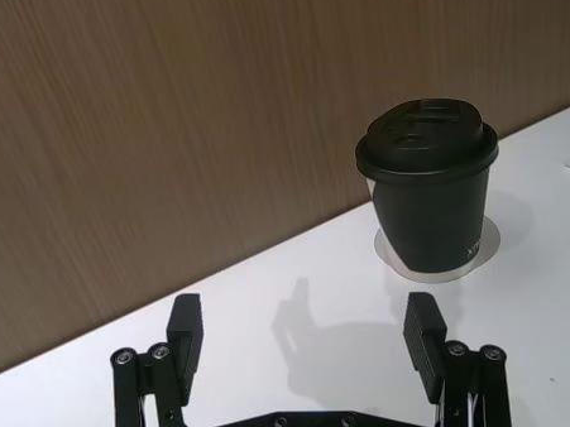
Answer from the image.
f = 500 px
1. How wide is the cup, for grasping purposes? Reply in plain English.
That'd be about 7.8 cm.
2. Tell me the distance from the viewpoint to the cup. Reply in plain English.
It's 29.3 cm away.
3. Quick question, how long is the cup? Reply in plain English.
I'd say 11.5 cm.
